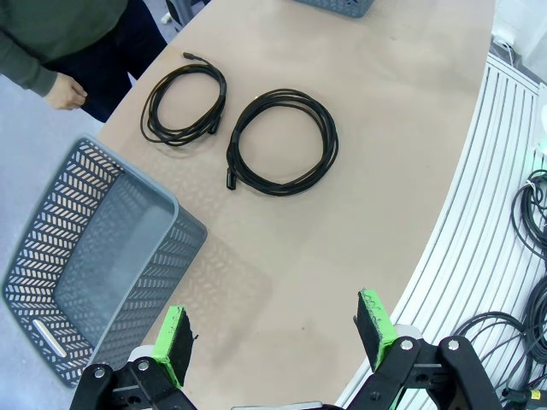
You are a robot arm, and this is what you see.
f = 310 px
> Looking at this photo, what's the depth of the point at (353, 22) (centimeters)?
50.4 centimeters
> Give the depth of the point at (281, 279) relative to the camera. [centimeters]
41.8 centimeters
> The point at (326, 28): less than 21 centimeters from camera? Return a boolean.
False
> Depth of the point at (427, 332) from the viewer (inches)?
20.4 inches
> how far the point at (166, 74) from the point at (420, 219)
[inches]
20.3 inches
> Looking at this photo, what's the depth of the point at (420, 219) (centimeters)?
41.6 centimeters
